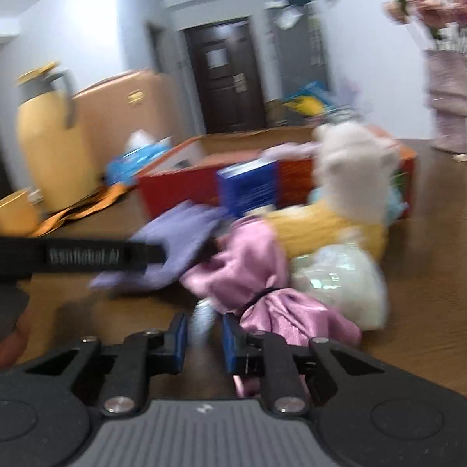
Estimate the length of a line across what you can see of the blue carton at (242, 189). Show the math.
True span ≈ 6.1 cm
Edges: (218, 195), (278, 182)
Span in pixels = √((278 − 218)² + (195 − 182)²) = 61 px
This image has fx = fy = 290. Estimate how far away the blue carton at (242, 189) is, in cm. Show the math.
Distance = focal length × true span / span in pixels = 290 × 6.1 / 61 = 29.0 cm
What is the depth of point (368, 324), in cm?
14.3
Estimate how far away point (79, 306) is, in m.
0.258
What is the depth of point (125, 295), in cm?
25.9
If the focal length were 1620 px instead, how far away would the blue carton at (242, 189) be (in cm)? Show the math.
Distance = focal length × true span / span in pixels = 1620 × 6.1 / 61 = 162.0 cm
